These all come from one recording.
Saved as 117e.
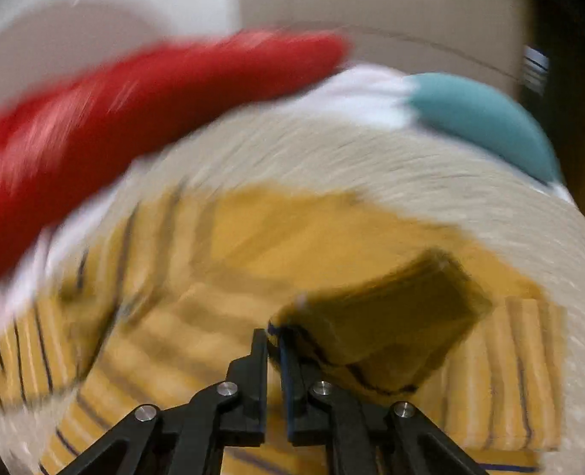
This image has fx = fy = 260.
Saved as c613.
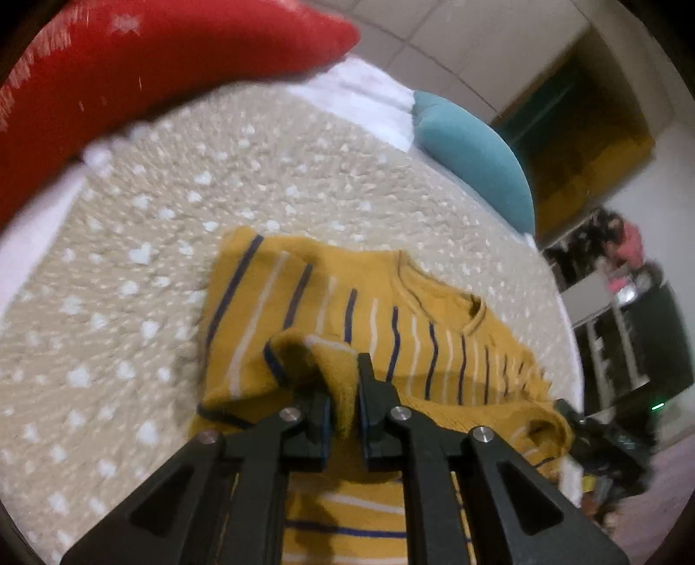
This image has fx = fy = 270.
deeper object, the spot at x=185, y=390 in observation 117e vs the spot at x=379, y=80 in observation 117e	spot at x=379, y=80 in observation 117e
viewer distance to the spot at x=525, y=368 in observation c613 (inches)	10.6
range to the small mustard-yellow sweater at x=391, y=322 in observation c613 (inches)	8.1
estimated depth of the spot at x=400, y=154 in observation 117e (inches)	13.1
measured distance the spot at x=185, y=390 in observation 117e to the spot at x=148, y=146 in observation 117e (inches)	13.5
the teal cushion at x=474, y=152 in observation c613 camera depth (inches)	19.4
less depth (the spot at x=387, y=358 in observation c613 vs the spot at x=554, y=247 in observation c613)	spot at x=387, y=358 in observation c613
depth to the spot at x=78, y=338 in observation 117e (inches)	5.7
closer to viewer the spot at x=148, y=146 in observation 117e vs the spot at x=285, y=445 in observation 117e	spot at x=285, y=445 in observation 117e
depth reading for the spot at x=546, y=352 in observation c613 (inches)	15.2
